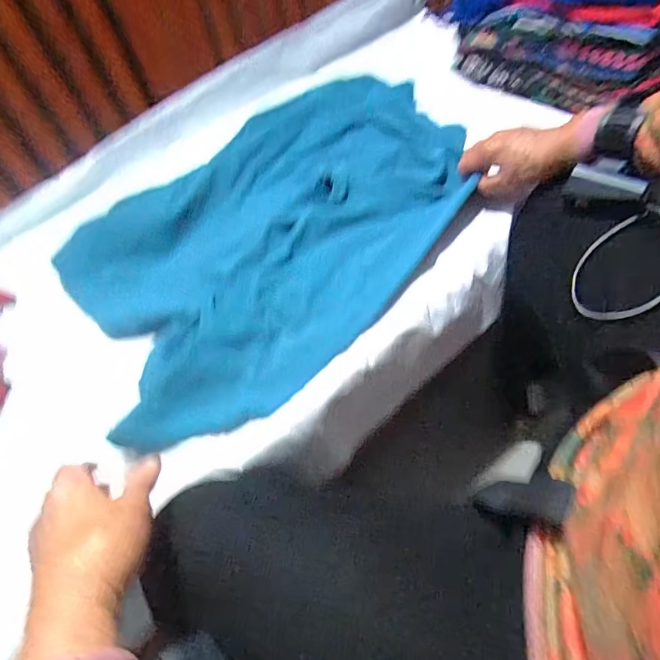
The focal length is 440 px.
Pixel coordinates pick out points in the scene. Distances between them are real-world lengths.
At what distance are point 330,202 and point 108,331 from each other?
1.001ft

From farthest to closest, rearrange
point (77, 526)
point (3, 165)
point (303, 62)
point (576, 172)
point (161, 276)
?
1. point (303, 62)
2. point (3, 165)
3. point (161, 276)
4. point (576, 172)
5. point (77, 526)

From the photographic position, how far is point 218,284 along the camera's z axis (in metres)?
0.486

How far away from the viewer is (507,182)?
0.510 meters

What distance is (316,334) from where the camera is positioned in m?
0.466

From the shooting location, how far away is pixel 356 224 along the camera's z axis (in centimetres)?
53.9

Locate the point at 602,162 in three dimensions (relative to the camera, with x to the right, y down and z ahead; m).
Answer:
(0.263, -0.162, 0.424)

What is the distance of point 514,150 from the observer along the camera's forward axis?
19.00 inches

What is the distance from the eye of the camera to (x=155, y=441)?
39.2 cm

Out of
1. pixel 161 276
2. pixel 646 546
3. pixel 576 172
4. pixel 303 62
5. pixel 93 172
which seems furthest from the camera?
pixel 303 62

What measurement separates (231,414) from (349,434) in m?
0.147

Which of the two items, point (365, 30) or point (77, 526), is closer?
point (77, 526)

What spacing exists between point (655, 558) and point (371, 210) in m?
0.464

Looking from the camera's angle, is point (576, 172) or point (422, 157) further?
point (422, 157)

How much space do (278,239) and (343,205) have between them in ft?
0.322

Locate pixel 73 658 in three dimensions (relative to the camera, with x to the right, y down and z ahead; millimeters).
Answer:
(-107, 137, 182)

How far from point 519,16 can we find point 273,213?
1.555 feet

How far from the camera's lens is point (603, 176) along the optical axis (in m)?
0.427

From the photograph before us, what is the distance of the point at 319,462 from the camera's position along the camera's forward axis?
1.580 feet

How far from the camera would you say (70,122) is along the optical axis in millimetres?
589

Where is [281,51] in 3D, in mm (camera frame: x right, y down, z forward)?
(-83, -476, 742)

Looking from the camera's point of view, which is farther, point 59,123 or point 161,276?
point 59,123

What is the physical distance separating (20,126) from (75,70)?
0.101 metres
